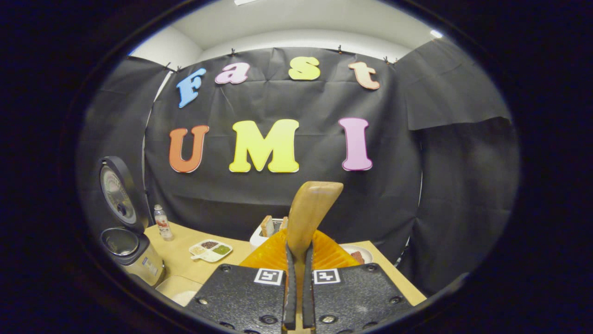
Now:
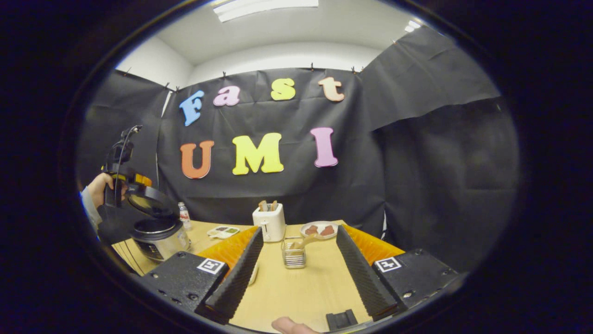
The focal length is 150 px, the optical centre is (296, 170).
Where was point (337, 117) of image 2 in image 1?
[372, 107]
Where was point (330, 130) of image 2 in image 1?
[364, 122]
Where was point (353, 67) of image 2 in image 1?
[386, 58]
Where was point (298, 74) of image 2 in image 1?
[324, 55]
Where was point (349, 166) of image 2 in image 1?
[382, 172]
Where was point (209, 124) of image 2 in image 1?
[207, 105]
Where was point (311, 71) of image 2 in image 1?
[338, 54]
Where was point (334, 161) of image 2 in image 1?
[368, 164]
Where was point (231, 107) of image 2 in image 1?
[236, 85]
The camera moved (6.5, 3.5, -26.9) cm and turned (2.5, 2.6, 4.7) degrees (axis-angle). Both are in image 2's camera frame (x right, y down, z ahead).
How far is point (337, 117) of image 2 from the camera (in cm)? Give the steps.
Same point in image 1: (372, 107)
Lens distortion: too large to triangulate
Estimated depth ≈ 101.8 cm
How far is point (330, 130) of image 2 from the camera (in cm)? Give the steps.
Same point in image 1: (364, 122)
Lens distortion: too large to triangulate
Estimated depth ≈ 102.0 cm
